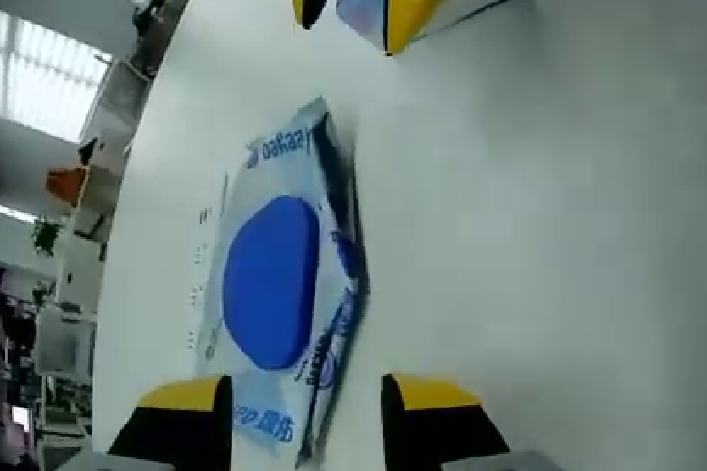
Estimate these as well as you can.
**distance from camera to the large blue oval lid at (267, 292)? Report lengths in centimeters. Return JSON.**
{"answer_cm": 21.9}

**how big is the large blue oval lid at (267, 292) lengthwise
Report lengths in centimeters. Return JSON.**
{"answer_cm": 11.0}

